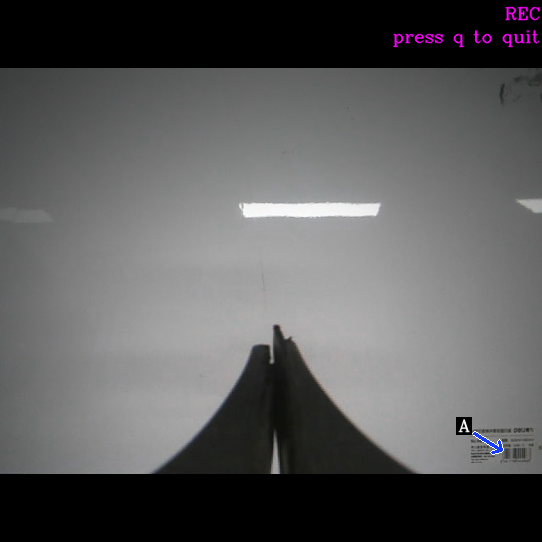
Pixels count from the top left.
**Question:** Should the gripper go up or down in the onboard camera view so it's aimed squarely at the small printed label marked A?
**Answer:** down

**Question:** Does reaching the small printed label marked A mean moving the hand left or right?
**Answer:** right

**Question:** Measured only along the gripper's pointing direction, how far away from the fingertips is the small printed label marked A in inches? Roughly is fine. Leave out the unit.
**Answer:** 6

